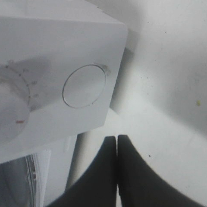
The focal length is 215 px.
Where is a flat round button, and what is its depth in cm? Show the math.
Location: (85, 85)
Edge pixels: (68, 105), (99, 67)
Span in pixels = √((99 - 68)² + (105 - 67)²) = 49 px
Real span ≈ 3.2 cm
Depth = focal length · real span / span in pixels = 215 · 3.2 / 49 = 14.0 cm
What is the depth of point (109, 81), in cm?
15.3
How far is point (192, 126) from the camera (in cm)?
13.1
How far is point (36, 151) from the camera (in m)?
0.153
